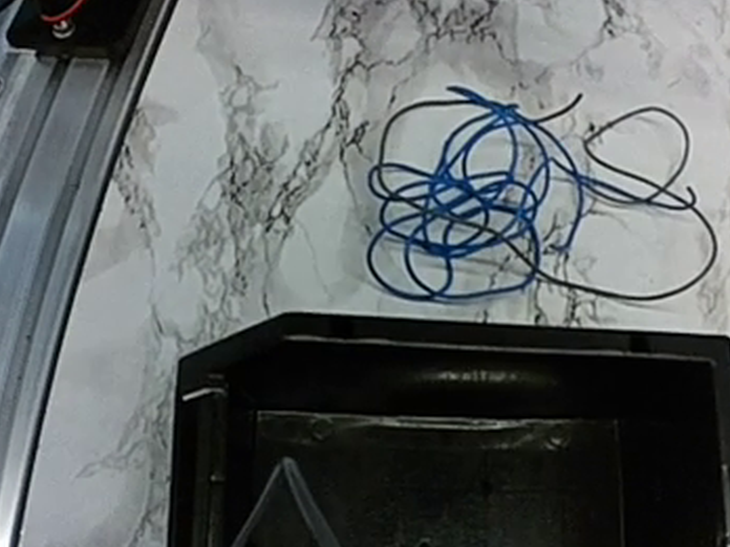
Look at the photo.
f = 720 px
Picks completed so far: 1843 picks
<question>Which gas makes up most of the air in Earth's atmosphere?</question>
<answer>Nitrogen</answer>
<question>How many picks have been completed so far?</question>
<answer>1843 picks</answer>
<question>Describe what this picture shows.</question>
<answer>A tangle of blue and black wires lies on a white marble-patterned surface, with a black open container in front of it and a metal rail on the left.</answer>
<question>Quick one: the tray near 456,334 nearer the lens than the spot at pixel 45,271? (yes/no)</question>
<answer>Yes</answer>
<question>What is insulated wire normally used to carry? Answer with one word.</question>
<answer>Electricity</answer>
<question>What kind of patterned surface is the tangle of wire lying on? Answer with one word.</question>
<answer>Marble</answer>
